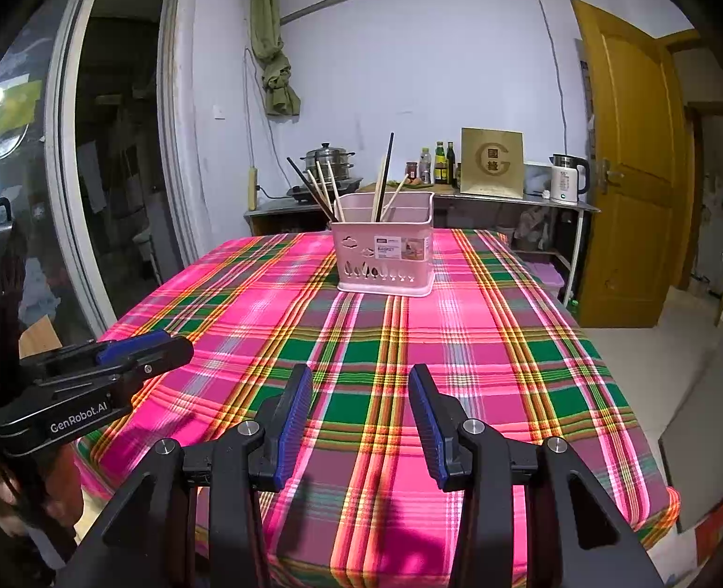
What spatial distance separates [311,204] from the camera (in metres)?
1.366

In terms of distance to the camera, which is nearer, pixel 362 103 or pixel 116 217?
pixel 362 103

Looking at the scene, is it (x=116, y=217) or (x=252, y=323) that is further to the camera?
(x=116, y=217)

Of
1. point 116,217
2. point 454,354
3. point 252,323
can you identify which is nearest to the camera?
point 454,354

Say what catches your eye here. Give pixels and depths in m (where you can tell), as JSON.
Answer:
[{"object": "dark glass sliding door", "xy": [107, 172]}, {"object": "steamer pot", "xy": [326, 157], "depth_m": 1.391}, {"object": "white electric kettle", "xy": [566, 179], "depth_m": 0.993}]

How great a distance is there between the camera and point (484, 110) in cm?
131.8

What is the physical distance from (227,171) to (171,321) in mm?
1140

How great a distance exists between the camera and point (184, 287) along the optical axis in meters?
0.528

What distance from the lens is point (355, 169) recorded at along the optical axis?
1676 millimetres

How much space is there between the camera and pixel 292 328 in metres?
0.364

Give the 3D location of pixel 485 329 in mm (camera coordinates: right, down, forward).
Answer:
(150, 42, 325)

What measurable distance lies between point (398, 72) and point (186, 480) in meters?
1.894

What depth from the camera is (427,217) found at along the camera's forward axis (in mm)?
399

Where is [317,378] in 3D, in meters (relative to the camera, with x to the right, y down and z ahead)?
(-0.044, 0.085, 0.279)

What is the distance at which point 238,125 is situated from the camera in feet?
4.147

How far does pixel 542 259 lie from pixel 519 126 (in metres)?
0.802

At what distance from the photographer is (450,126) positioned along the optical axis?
142.1 cm

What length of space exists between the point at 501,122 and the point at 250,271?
1.606 metres
